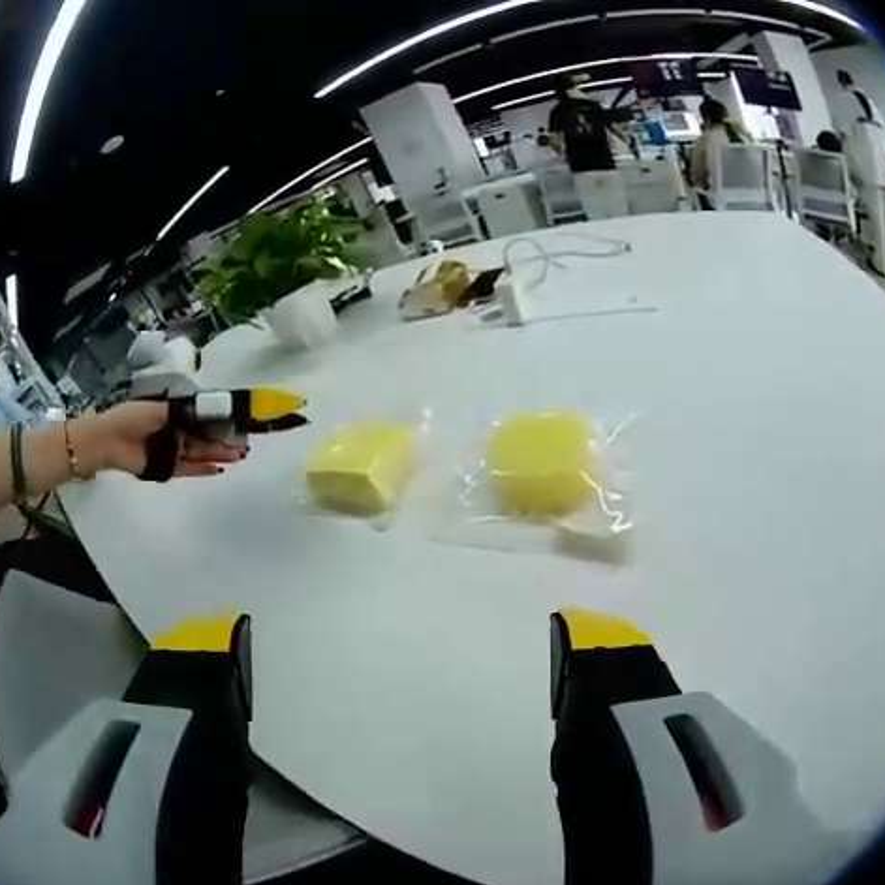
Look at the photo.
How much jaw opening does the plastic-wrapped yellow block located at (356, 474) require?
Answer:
around 9.7 cm
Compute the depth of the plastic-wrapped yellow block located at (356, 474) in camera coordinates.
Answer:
around 33.6 cm
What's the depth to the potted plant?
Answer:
around 71.7 cm
